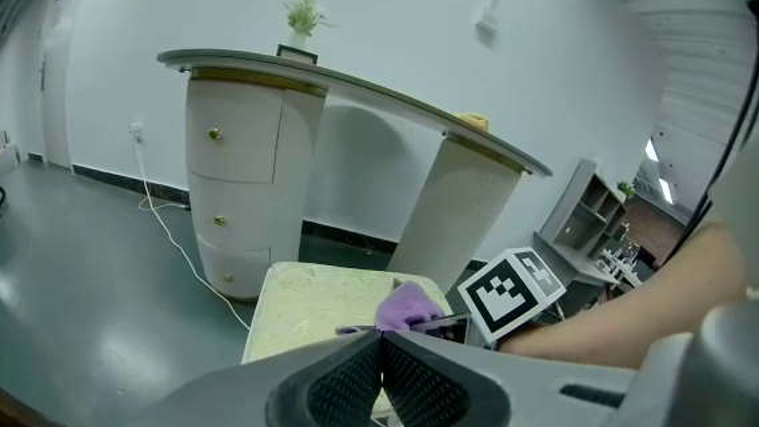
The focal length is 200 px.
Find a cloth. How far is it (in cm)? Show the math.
Position in the image: (407, 307)
Endpoints: (376, 317), (429, 297)
Apparent span = √((429 - 376)² + (317 - 297)²) = 57 px
Physical span ≈ 9.2 cm
Depth = focal length · physical span / apparent span = 200 · 9.2 / 57 = 32.3 cm
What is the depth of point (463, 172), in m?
0.53
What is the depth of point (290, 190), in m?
0.55
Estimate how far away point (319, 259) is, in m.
1.00
